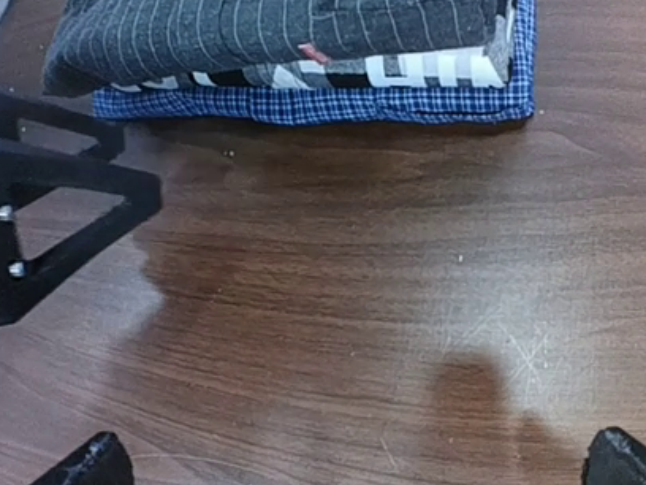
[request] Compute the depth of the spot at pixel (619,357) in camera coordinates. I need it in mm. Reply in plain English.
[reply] The estimated depth of the spot at pixel (619,357) from the camera is 224 millimeters.
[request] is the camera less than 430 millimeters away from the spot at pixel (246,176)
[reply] yes
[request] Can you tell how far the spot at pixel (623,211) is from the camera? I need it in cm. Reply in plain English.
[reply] From the viewpoint of this photo, the spot at pixel (623,211) is 24.0 centimeters away.
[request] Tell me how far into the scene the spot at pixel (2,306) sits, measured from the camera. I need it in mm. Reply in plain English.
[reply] The spot at pixel (2,306) lies at roughly 167 millimeters from the camera.
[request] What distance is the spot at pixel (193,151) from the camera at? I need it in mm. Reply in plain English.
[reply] Seen from the camera, the spot at pixel (193,151) lies at a depth of 327 millimeters.
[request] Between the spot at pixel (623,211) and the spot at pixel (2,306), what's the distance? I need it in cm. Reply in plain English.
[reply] Going straight from the spot at pixel (623,211) to the spot at pixel (2,306) covers 27.5 centimeters.
